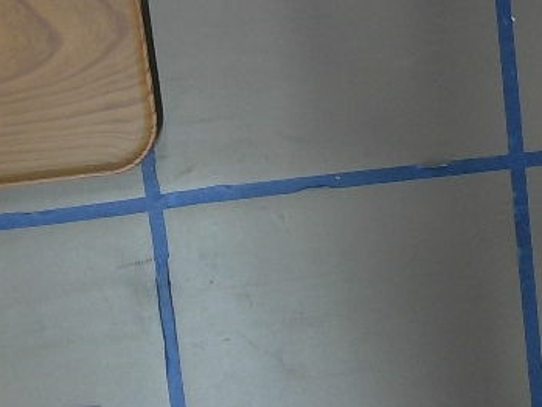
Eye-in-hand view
**How far does the point at (x=339, y=134) sit from the point at (x=201, y=47) in cm? Answer in JSON.**
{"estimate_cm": 11}

**Compute the norm of the vector from the point at (x=159, y=313) to the point at (x=531, y=205). Answer in cm. Answer in JSON.**
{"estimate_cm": 26}

**What depth does the camera see the point at (x=339, y=134) at in cm? Answer in JSON.**
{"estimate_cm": 47}

